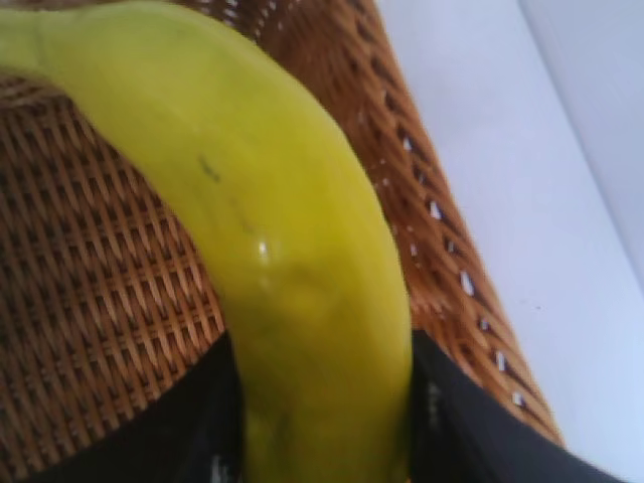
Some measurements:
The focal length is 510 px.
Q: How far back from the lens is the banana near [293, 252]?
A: 7.9 cm.
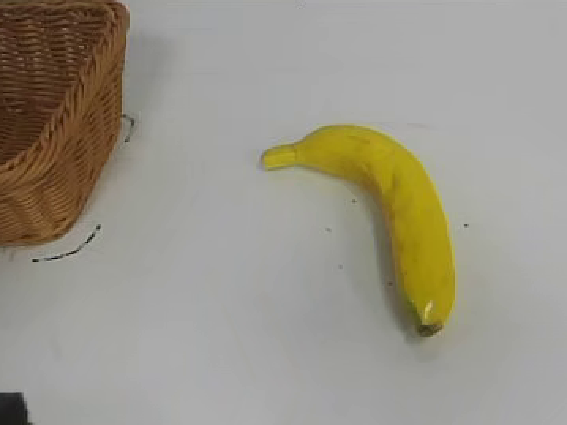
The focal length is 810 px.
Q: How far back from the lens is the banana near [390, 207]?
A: 47.9 cm.
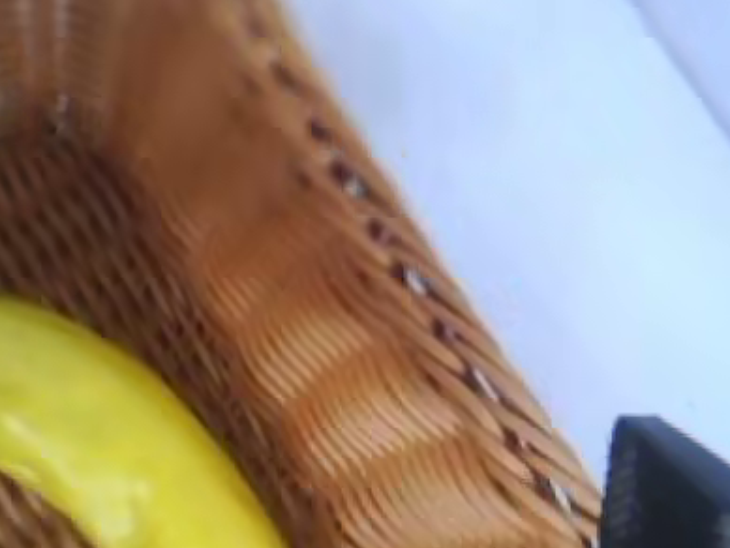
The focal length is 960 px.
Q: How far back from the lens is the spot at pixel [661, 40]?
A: 35.1 cm.
